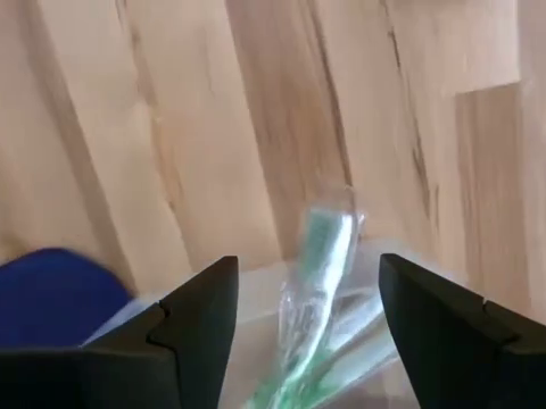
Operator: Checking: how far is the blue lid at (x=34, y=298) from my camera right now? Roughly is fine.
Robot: About 0.21 m.
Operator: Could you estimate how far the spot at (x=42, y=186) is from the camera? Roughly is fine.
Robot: About 0.20 m.
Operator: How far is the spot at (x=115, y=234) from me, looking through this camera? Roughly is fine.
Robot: About 0.21 m.
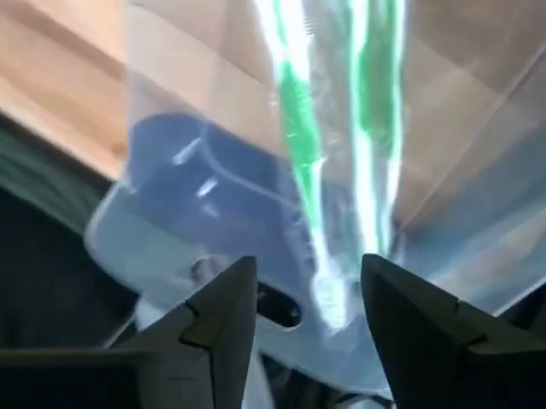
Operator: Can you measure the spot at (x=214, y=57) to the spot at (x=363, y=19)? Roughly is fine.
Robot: About 0.07 m.
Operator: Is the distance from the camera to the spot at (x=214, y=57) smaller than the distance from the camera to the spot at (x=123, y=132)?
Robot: Yes.
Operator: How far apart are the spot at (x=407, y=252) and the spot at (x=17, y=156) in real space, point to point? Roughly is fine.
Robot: About 0.53 m.
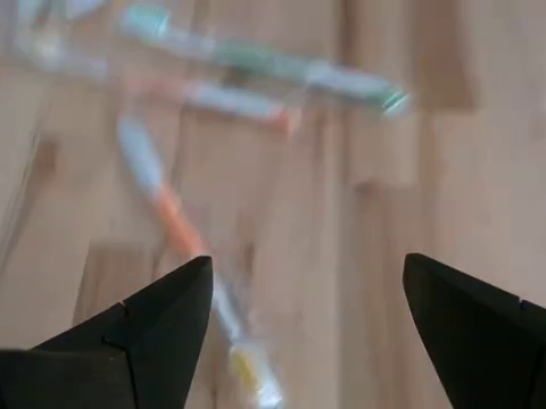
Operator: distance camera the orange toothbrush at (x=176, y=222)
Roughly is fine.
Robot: About 0.20 m.
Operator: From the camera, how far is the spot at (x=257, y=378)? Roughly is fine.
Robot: About 0.17 m.
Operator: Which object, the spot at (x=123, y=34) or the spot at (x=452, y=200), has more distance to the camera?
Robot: The spot at (x=123, y=34).
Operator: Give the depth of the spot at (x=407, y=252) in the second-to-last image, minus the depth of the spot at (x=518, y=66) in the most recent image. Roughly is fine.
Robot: -0.05 m.
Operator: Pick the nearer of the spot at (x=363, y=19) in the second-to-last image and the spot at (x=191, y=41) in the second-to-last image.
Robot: The spot at (x=363, y=19) in the second-to-last image.
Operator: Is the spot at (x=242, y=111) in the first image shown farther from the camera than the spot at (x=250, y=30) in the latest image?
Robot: No.
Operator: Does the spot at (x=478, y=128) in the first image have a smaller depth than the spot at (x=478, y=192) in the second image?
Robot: No.
